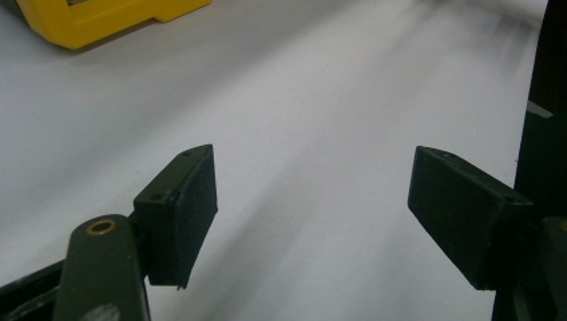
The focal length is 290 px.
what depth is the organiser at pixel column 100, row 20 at The depth is 0.174 m.
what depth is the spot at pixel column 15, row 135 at The depth is 0.146 m.
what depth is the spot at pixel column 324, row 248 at The depth is 0.147 m.
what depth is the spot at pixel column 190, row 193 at The depth is 0.077 m.
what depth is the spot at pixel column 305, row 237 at The depth is 0.148 m.
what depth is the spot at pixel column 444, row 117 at The depth is 0.227 m.
